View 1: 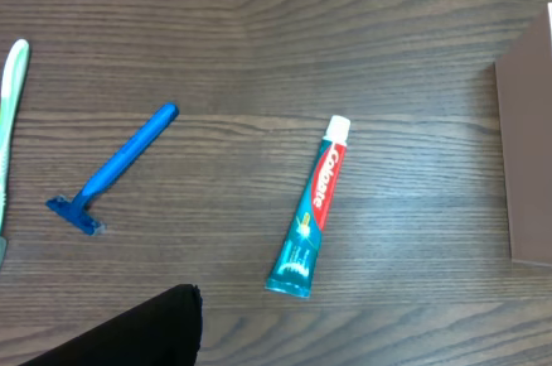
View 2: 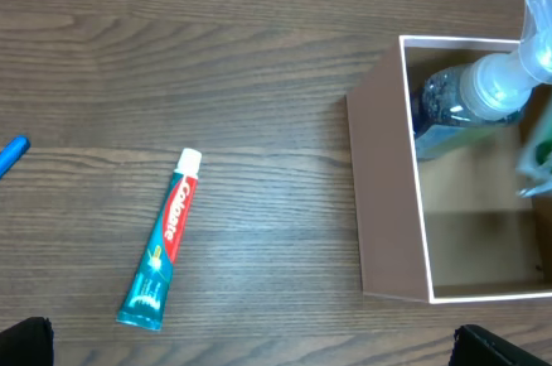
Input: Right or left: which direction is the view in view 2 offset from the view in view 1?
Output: right
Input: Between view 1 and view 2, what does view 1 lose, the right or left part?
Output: right
